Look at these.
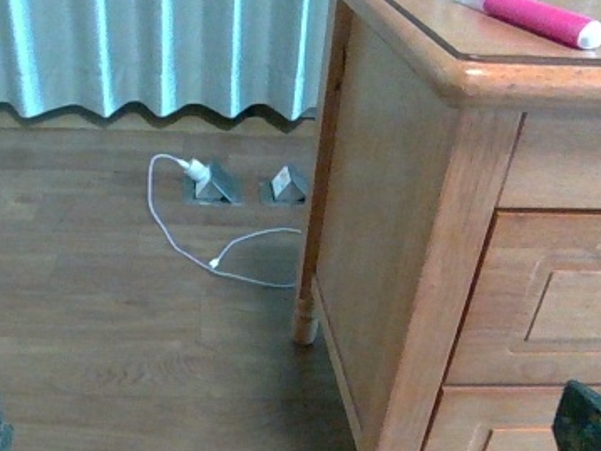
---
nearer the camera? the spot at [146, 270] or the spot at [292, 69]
The spot at [146, 270]

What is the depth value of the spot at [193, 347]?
~0.95 metres

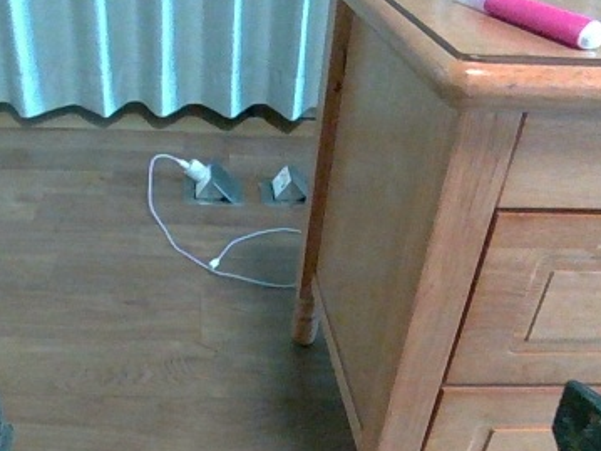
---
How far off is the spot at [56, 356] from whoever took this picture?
~0.90 metres

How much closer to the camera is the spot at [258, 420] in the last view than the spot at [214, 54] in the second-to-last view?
0.84 metres

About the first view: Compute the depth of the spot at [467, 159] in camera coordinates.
~0.42 metres

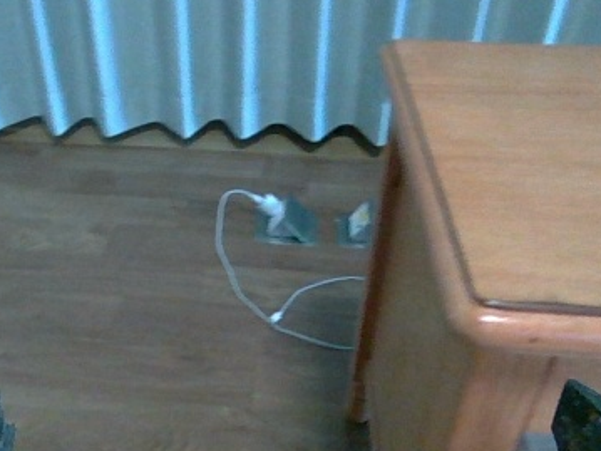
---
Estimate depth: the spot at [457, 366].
~0.38 metres

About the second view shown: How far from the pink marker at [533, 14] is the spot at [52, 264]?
~0.90 metres

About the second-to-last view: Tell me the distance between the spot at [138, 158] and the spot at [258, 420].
~0.89 metres

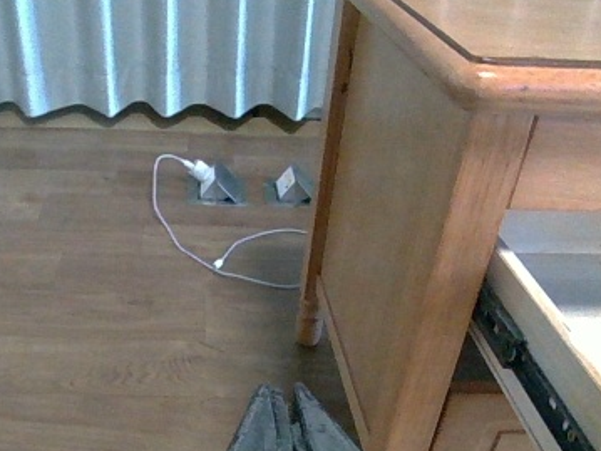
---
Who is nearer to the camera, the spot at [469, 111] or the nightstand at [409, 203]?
The spot at [469, 111]

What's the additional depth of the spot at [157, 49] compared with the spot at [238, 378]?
~0.74 metres

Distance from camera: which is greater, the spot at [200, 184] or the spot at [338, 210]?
The spot at [200, 184]

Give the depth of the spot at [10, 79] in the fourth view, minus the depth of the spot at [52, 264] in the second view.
0.51 metres

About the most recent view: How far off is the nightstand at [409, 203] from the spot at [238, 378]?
~0.48 metres

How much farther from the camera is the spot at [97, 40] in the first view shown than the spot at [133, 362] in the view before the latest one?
0.55 metres

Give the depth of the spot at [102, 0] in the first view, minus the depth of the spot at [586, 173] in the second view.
1.09 metres

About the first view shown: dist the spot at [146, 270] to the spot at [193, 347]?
~0.22 metres

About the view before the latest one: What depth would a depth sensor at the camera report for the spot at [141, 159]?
~1.65 metres

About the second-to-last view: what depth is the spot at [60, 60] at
~1.59 metres

